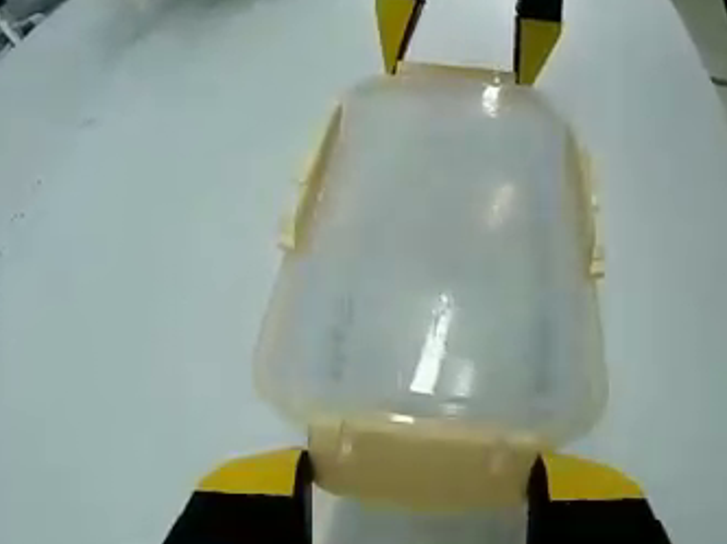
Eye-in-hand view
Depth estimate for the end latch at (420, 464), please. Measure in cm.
About 11.1 cm.
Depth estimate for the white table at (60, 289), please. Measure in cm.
About 29.5 cm.
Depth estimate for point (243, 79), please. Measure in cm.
About 39.9 cm.
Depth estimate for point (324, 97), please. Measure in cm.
About 36.1 cm.
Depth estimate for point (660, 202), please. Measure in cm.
About 25.4 cm.
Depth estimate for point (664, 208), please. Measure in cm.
About 25.1 cm.
